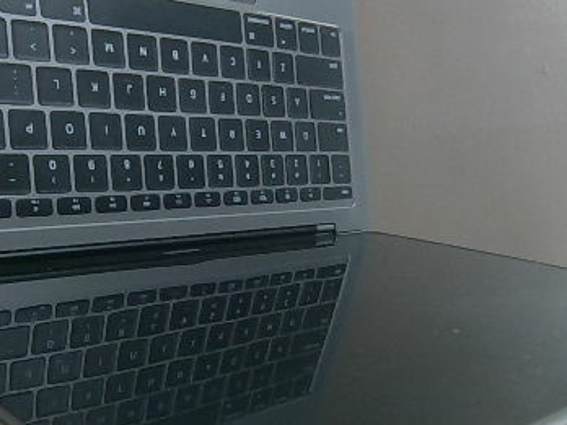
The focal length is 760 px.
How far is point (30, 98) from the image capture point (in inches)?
12.10

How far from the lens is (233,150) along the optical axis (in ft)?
1.27

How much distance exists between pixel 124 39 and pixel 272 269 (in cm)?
12.6

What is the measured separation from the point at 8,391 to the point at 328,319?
110mm

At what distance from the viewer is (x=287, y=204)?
415 mm

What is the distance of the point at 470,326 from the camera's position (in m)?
0.25

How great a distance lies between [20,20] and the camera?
1.008 ft

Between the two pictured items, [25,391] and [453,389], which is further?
[453,389]

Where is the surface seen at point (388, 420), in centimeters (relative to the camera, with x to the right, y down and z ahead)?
(2.3, 4.5, 16.6)

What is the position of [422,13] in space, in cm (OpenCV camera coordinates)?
(9.4, -13.6, 54.1)

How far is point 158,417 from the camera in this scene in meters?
0.16

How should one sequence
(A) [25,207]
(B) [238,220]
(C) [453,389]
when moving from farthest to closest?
1. (B) [238,220]
2. (A) [25,207]
3. (C) [453,389]

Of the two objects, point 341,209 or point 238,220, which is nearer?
point 238,220

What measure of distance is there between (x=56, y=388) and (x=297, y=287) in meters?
0.13

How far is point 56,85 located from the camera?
31.7 centimetres

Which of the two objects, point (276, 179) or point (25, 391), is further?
point (276, 179)

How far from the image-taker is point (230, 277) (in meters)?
0.30

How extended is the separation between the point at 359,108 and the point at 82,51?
0.632 feet

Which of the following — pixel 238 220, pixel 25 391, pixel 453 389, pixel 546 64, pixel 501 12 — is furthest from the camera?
pixel 546 64

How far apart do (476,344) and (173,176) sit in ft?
0.58

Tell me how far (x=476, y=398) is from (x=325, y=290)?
0.356 ft

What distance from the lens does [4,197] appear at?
29.6 centimetres

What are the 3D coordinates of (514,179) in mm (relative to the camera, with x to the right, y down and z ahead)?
(177, -25, 615)
